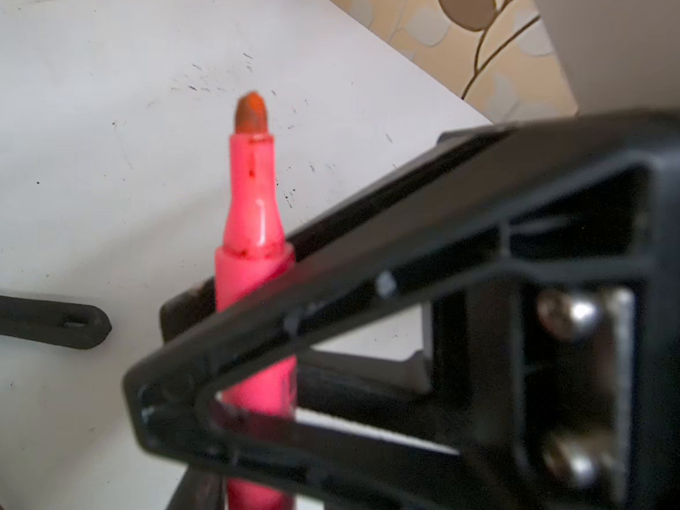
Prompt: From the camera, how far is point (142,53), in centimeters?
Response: 39

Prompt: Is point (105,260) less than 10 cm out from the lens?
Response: Nope

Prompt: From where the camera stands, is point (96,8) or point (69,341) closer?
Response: point (69,341)

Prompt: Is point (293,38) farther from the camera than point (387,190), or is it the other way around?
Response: point (293,38)

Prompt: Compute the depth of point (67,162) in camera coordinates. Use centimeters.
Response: 29

